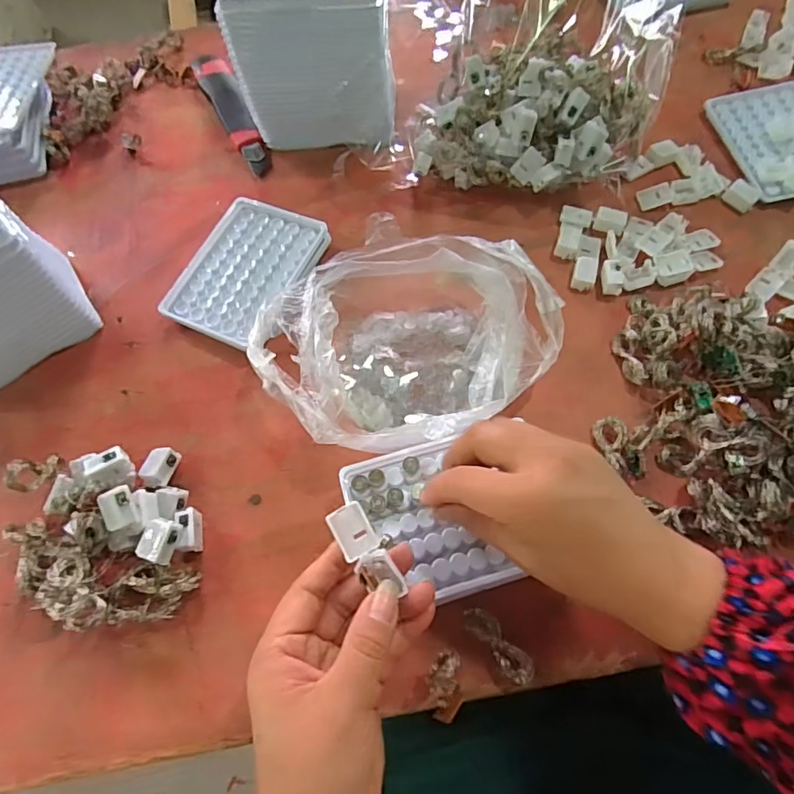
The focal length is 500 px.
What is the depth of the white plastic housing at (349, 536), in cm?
26.8
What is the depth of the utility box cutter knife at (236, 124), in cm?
51.9
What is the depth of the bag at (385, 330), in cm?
37.2
